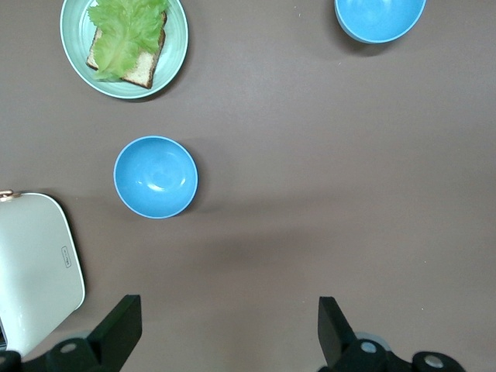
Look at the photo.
- side offset the blue bowl at x=156, y=173: Left 15.3 cm.
- end effector to the blue bowl at x=156, y=173 axial: 36.0 cm.
